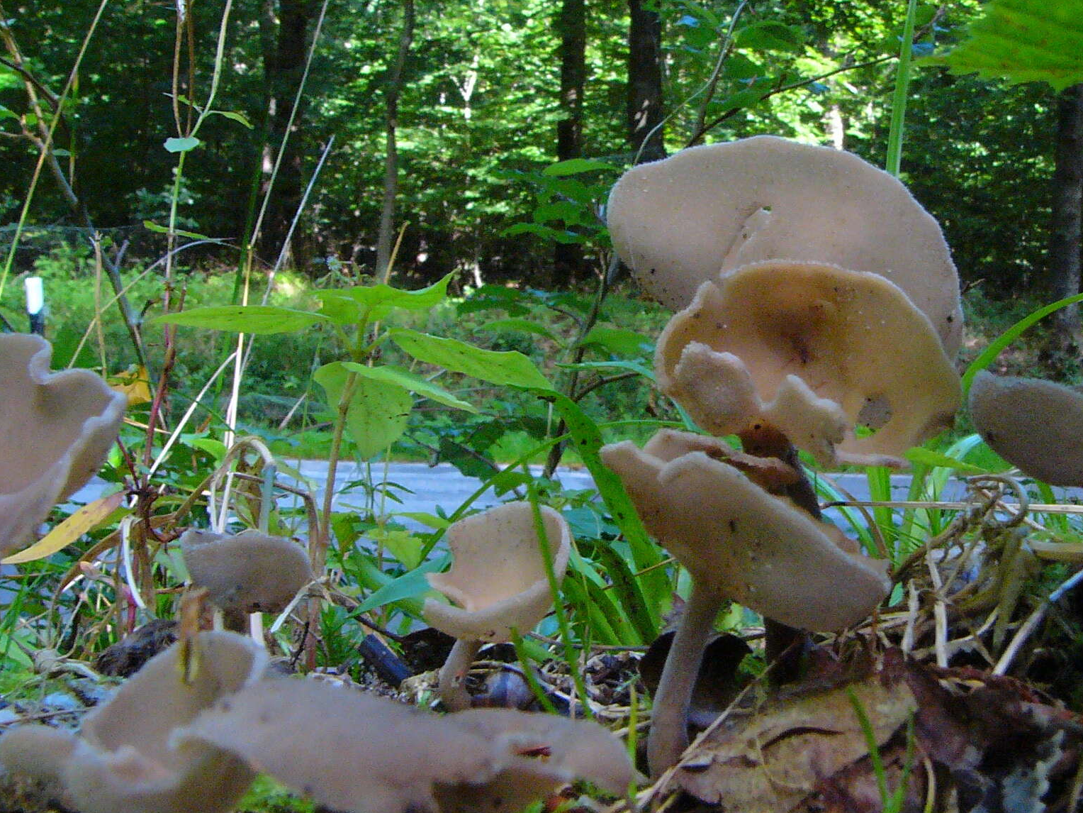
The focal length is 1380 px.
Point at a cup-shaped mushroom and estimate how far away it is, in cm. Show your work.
Location: (407, 753)
Endpoints: (188, 730), (629, 775)
Apparent size = √((629 - 188)² + (775 - 730)²) = 443 px
Physical size ≈ 3.5 cm
Distance from the camera = focal length × physical size / apparent size = 1380 × 3.5 / 443 = 10.9 cm
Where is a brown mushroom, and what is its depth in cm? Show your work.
Location: (780, 221)
Endpoints: (609, 198), (946, 247)
Apparent size = √((946 - 609)² + (247 - 198)²) = 341 px
Physical size ≈ 4.0 cm
Distance from the camera = focal length × physical size / apparent size = 1380 × 4.0 / 341 = 16.2 cm
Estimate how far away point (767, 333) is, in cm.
16.0
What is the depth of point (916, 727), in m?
0.149
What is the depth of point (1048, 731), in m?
0.149
